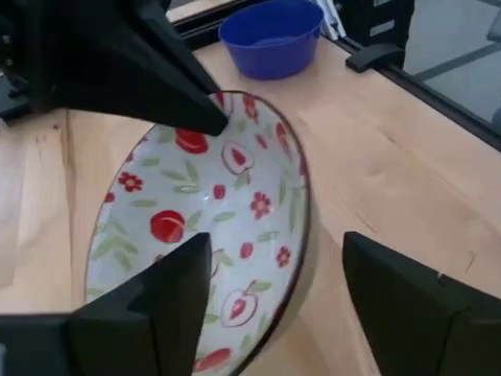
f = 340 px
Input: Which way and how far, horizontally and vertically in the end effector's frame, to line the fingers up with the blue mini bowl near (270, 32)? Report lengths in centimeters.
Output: Right: 1.6 cm / up: 9.9 cm
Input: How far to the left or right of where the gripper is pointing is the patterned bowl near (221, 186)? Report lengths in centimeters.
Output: Left: 2.4 cm
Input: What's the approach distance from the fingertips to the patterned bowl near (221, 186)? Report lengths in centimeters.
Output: 5.9 cm
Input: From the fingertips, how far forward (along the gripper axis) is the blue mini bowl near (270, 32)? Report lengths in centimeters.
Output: 37.7 cm
